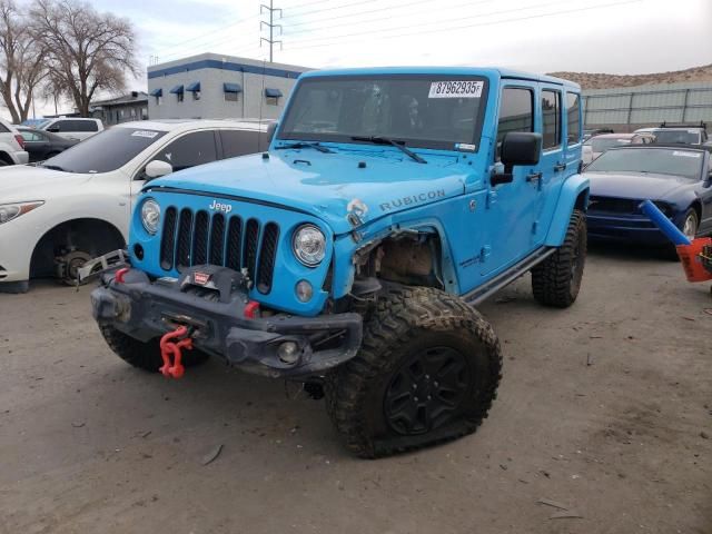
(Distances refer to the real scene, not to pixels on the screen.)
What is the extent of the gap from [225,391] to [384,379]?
145 centimetres

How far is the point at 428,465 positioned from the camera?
3.03 metres

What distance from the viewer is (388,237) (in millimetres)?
2930

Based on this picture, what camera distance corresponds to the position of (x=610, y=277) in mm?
7137

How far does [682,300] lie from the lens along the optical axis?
20.1ft

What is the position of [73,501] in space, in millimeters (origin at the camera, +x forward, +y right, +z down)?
(2695, -1315, 1092)

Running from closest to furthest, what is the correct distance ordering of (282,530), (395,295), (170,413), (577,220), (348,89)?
(282,530) → (395,295) → (170,413) → (348,89) → (577,220)

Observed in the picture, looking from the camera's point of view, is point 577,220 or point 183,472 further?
point 577,220

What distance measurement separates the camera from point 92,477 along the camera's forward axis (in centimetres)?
288

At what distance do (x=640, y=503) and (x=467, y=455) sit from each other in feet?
2.77

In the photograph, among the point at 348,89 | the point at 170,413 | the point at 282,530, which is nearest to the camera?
the point at 282,530

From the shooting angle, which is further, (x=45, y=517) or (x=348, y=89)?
(x=348, y=89)

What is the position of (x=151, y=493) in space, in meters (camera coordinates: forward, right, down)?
(2.76, -0.97, 1.08)

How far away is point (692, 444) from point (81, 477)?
331 cm

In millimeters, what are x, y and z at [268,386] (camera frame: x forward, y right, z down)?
(3881, -586, 803)

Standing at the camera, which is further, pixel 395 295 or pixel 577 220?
pixel 577 220

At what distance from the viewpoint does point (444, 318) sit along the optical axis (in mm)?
2932

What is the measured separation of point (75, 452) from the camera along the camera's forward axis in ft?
10.2

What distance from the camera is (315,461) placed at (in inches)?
120

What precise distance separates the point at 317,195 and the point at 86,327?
122 inches

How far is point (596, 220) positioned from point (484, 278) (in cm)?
483

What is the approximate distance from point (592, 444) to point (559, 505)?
26.9 inches

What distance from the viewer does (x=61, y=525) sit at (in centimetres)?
254
